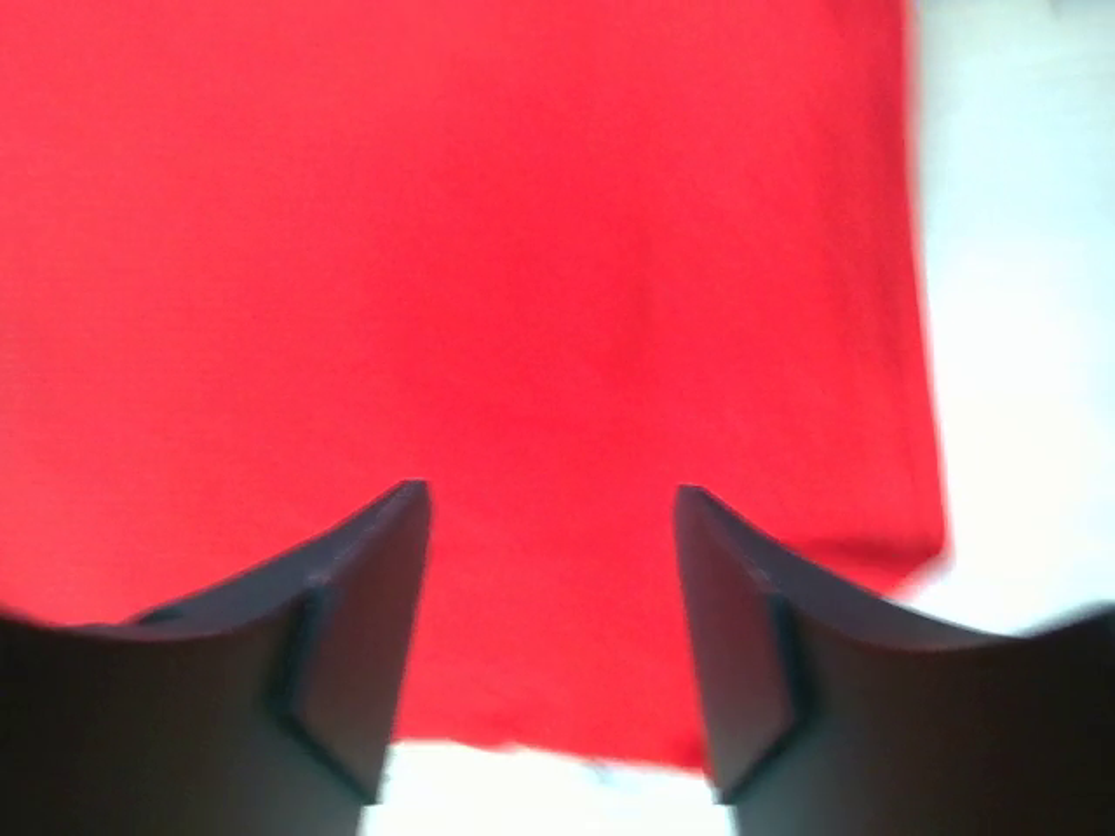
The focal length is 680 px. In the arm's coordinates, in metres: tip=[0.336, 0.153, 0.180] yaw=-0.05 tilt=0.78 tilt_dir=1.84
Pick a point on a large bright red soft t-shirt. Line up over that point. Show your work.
Large bright red soft t-shirt: at (567, 260)
Spot straight below the gripper: (657, 410)
Gap right in the image ≈ -0.039 m
Gap up in the image ≈ 0.064 m
Image right, in the arm's axes = (cos(yaw), sin(yaw)) = (cos(-0.05), sin(-0.05)) = (0.999, -0.050)
Image up, in the arm's axes = (-sin(yaw), cos(yaw)) = (0.050, 0.999)
Move = gap right · image right + gap up · image up = -0.039 · (0.999, -0.050) + 0.064 · (0.050, 0.999) = (-0.036, 0.066) m
Target = tip + move = (0.336, 0.153) + (-0.036, 0.066) = (0.300, 0.219) m
Length of the move = √((-0.036)² + 0.066²) = 0.075 m
Lined up to begin with (within 0.02 m)? 0.075 ≥ 0.02, so no
